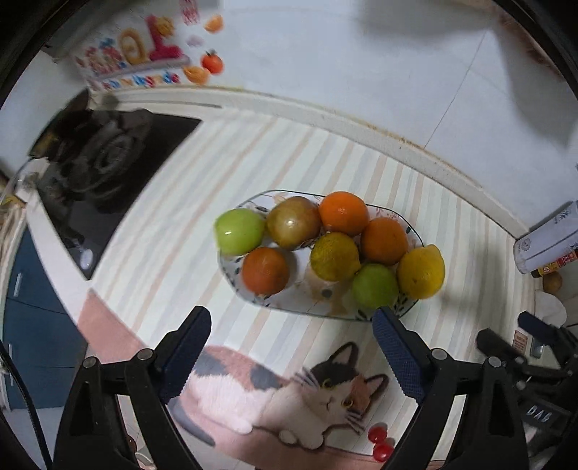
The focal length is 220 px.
Measured from the camera, the green apple is 24.0 cm away.
In reality, the green apple is 5.8 cm wide.
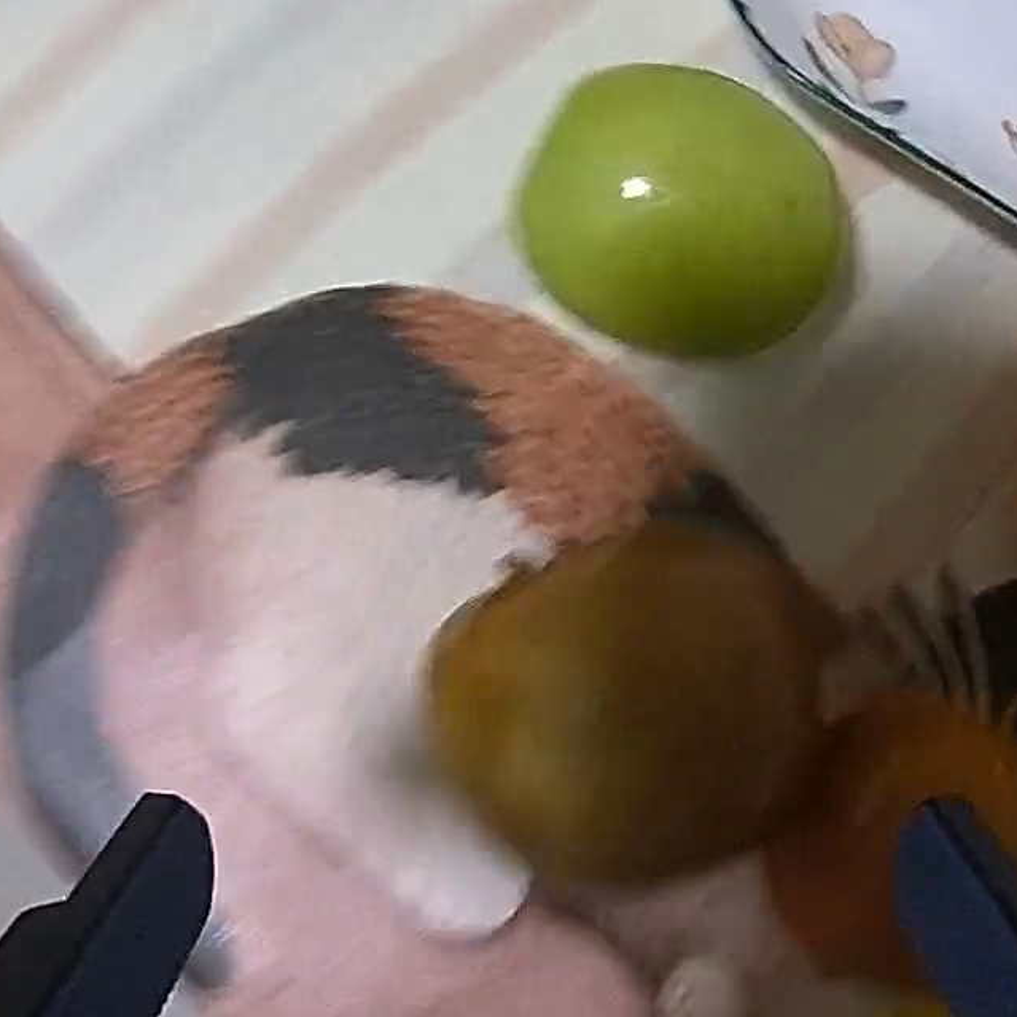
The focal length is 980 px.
Measured from the camera, the calico cat-shaped mat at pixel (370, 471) is 19.5 cm away.
In reality, the brownish-green fruit is 6.4 cm wide.
